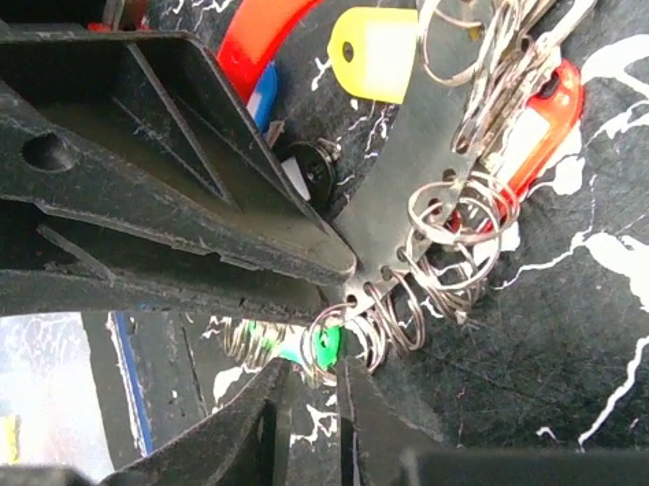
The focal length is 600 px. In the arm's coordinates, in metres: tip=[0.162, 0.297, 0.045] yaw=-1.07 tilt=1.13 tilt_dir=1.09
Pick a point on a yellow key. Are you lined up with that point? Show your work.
Yellow key: at (375, 32)
Where the gripper would land, going straight down: (398, 358)
Gap right in the image: about 0.011 m (measured parallel to the ground, though from here the point appears left of the landing spot)
Gap up in the image: about 0.084 m
Image right, in the arm's axes = (cos(yaw), sin(yaw)) = (cos(-1.07), sin(-1.07)) = (0.480, -0.877)
Image up, in the arm's axes = (-sin(yaw), cos(yaw)) = (0.877, 0.480)
Move = gap right * image right + gap up * image up = 0.011 * (0.480, -0.877) + 0.084 * (0.877, 0.480) = (0.079, 0.031) m
Goal = tip + move = (0.162, 0.297) + (0.079, 0.031) = (0.241, 0.328) m
Distance to move = sqrt(0.079^2 + 0.031^2) = 0.085 m
Lined up (within 0.02 m)? 0.085 >= 0.02, so no
